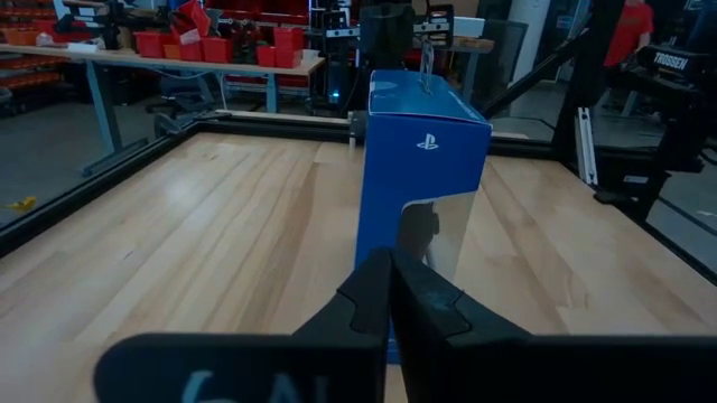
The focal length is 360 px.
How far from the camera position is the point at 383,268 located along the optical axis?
8.8 centimetres

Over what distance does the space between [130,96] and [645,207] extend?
4886 millimetres

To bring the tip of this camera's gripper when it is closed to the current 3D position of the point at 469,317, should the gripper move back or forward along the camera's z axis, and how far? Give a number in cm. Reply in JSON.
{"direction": "back", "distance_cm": 4.5}

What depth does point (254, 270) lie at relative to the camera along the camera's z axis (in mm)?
361

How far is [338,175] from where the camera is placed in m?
0.597

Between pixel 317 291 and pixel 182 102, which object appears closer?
pixel 317 291

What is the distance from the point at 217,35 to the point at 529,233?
2387 mm

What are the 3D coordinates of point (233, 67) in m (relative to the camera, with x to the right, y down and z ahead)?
(-0.746, -0.804, 2.110)

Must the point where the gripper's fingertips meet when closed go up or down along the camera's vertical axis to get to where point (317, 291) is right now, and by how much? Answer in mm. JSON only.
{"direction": "down", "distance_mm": 62}

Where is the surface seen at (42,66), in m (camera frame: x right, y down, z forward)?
(-3.539, -1.538, 3.982)

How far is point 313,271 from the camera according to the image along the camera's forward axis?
1.207 ft

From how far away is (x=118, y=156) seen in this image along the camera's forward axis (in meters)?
2.840

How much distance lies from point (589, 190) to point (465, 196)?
52.7cm

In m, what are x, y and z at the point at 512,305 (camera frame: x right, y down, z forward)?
(0.144, 0.095, 0.344)

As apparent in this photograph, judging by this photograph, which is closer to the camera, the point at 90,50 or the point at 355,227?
the point at 355,227

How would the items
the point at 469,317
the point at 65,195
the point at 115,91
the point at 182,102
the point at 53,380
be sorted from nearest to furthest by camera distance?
the point at 469,317
the point at 53,380
the point at 65,195
the point at 182,102
the point at 115,91

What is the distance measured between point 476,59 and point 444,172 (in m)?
2.337

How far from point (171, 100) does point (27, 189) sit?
144.6 centimetres

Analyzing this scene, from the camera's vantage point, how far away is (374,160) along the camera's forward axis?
0.201m

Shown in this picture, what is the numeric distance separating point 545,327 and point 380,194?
8.69 inches

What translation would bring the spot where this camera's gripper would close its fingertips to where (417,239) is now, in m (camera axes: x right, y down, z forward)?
(0.025, 0.002, 0.121)

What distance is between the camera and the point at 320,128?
78.2 centimetres

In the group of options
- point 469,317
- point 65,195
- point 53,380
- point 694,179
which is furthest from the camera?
point 694,179

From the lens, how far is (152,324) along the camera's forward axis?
290 millimetres

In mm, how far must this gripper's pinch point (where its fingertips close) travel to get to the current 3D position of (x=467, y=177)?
115

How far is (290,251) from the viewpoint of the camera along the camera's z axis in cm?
39.5
